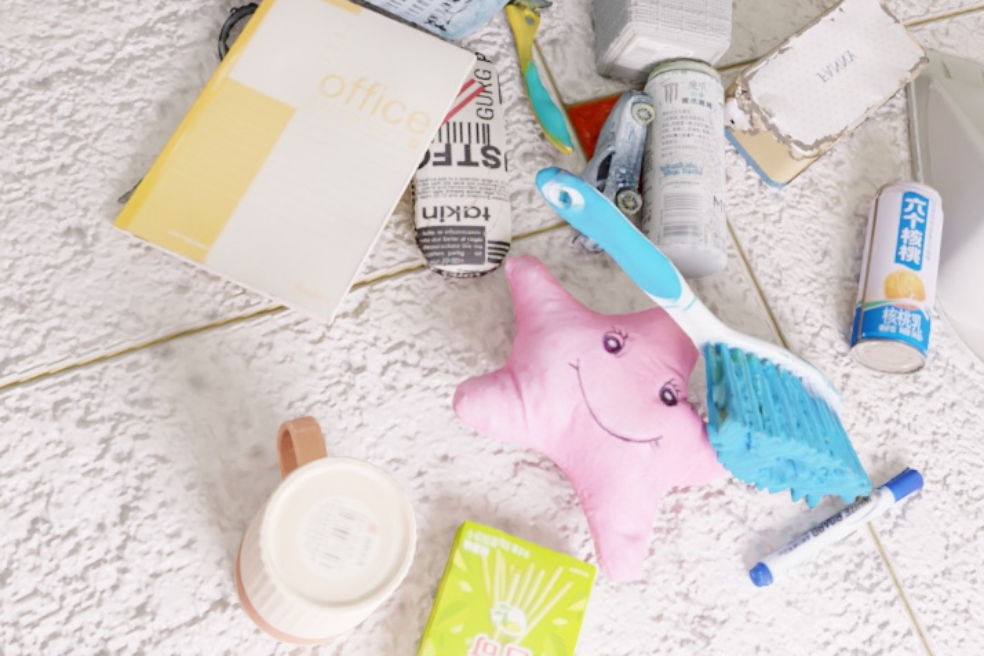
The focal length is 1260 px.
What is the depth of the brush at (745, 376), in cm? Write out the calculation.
Edge pixels: (577, 175), (795, 499)
True size parallel to the image plane ≈ 23.2 cm
Size in pixels = √((795 - 577)² + (499 - 175)²) = 391 px
Distance from the camera = focal length · true size / size in pixels = 1260 · 23.2 / 391 = 74.8 cm
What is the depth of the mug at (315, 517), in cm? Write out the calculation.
Edge pixels: (357, 459), (293, 644)
True size parallel to the image plane ≈ 10.4 cm
Size in pixels = √((357 - 293)² + (644 - 459)²) = 196 px
Distance from the camera = focal length · true size / size in pixels = 1260 · 10.4 / 196 = 66.9 cm
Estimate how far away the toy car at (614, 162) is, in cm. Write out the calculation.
Edge pixels: (623, 93), (601, 251)
True size parallel to the image plane ≈ 10.9 cm
Size in pixels = √((623 - 601)² + (251 - 93)²) = 160 px
Distance from the camera = focal length · true size / size in pixels = 1260 · 10.9 / 160 = 85.8 cm
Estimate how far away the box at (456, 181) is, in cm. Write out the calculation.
Edge pixels: (478, 56), (488, 272)
True size parallel to the image plane ≈ 14.1 cm
Size in pixels = √((488 - 478)² + (272 - 56)²) = 216 px
Distance from the camera = focal length · true size / size in pixels = 1260 · 14.1 / 216 = 82.2 cm
